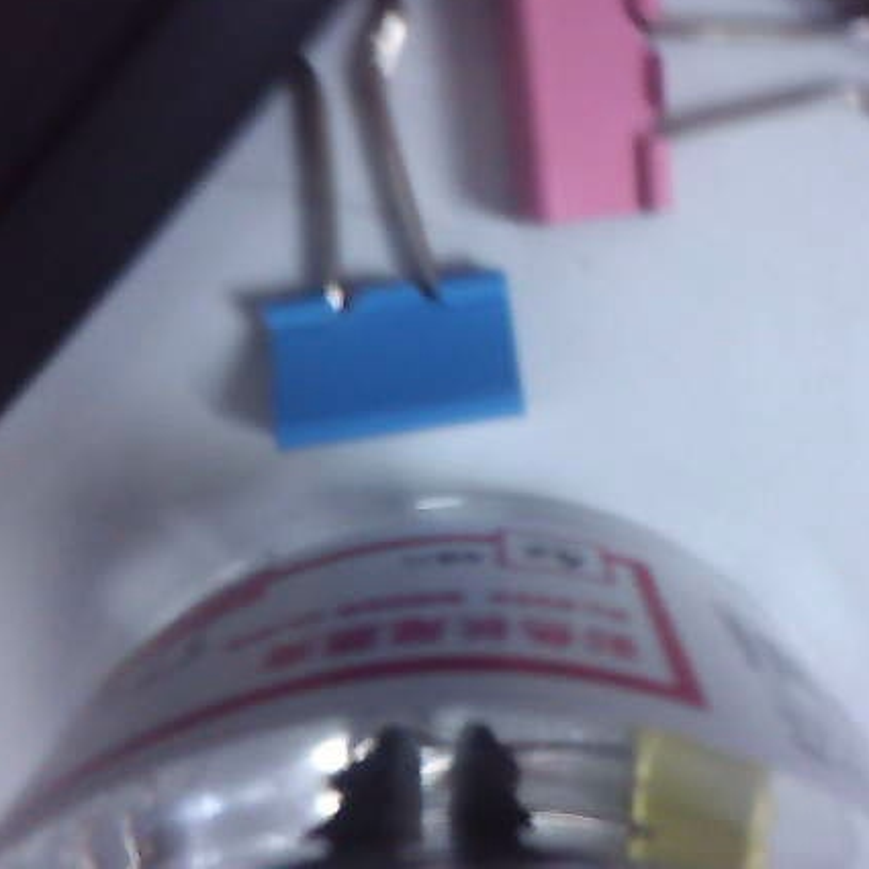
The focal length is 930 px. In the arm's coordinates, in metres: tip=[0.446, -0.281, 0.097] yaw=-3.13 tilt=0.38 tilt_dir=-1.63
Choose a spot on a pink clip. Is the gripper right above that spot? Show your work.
Pink clip: at (577, 84)
Where the gripper would land: (449, 712)
Error right in the image ≈ 0.011 m
Error up in the image ≈ 0.066 m
Image right, in the arm's axes = (cos(yaw), sin(yaw)) = (cos(-3.13), sin(-3.13)) = (-1.000, -0.012)
Image up, in the arm's axes = (-sin(yaw), cos(yaw)) = (0.012, -1.000)
Move = error right × image right + error up × image up = 0.011 × (-1.000, -0.012) + 0.066 × (0.012, -1.000) = (-0.010, -0.066) m
Goal = tip + move = (0.446, -0.281) + (-0.010, -0.066) = (0.436, -0.347) m
Length of the move = √((-0.010)² + (-0.066)²) = 0.067 m
Lined up (within 0.02 m)? 0.067 ≥ 0.02, so no
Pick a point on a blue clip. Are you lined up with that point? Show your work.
Blue clip: at (397, 354)
Where the gripper would land: (449, 712)
Error right in the image ≈ -0.006 m
Error up in the image ≈ 0.040 m
Image right, in the arm's axes = (cos(yaw), sin(yaw)) = (cos(-3.13), sin(-3.13)) = (-1.000, -0.012)
Image up, in the arm's axes = (-sin(yaw), cos(yaw)) = (0.012, -1.000)
Move = error right × image right + error up × image up = -0.006 × (-1.000, -0.012) + 0.040 × (0.012, -1.000) = (0.006, -0.040) m
Goal = tip + move = (0.446, -0.281) + (0.006, -0.040) = (0.452, -0.321) m
Length of the move = √(0.006² + (-0.040)²) = 0.040 m
Lined up (within 0.02 m)? 0.040 ≥ 0.02, so no
